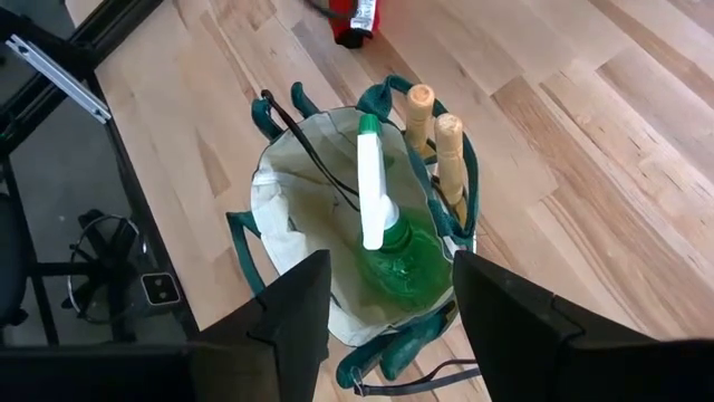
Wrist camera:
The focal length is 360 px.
How far across, left or right, is the green nozzle cap from the jaws? Reply in plain English.

The horizontal offset in the image from the tool tip to the green nozzle cap is 0.6 cm to the left.

The green nozzle cap — how far ahead of the fingertips along the approach axis? Reply in plain English.

The forward distance from the fingertips along the gripper's pointing direction to the green nozzle cap is 14.8 cm.

End effector frame, image vertical: up or down toward the green nozzle cap? Reply in plain English.

In this camera frame, the fingers aim at the green nozzle cap once they move up.

